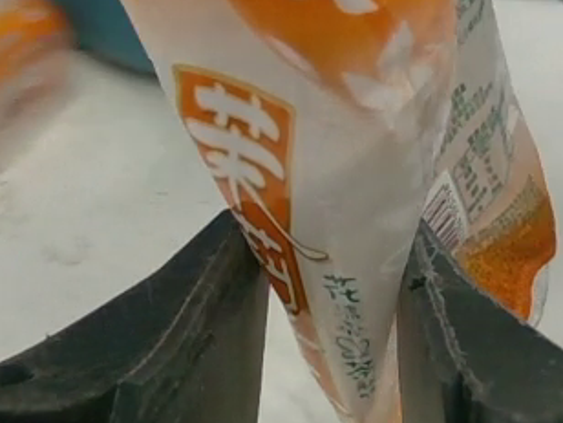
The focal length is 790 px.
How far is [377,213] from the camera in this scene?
0.101 metres

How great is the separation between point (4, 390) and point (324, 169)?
0.134 feet

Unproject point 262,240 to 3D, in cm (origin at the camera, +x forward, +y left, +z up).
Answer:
(10.8, 0.2, -0.4)

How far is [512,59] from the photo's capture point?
2.159ft

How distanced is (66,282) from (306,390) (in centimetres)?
14.6

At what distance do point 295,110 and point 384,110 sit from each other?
10 mm

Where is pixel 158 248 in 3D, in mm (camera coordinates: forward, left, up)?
(479, 71, -20)

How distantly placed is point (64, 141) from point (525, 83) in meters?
0.375

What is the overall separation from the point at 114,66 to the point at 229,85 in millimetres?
469

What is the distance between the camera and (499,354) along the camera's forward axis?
0.267ft

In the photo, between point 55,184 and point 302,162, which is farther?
point 55,184

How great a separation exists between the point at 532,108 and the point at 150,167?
0.321m

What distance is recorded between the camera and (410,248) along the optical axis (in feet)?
0.384

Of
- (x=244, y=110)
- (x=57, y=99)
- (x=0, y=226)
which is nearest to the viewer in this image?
(x=244, y=110)

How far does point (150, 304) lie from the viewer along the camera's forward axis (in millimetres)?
100

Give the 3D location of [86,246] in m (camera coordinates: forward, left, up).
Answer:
(0.467, 0.110, -0.019)

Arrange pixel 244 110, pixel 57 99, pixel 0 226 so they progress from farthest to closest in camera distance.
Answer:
1. pixel 57 99
2. pixel 0 226
3. pixel 244 110

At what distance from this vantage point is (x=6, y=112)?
451 millimetres

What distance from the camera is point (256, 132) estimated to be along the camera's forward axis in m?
0.091

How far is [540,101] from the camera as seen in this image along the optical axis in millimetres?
640

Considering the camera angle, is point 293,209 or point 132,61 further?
point 132,61

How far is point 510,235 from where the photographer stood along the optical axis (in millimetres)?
183

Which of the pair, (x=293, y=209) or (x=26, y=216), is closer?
(x=293, y=209)
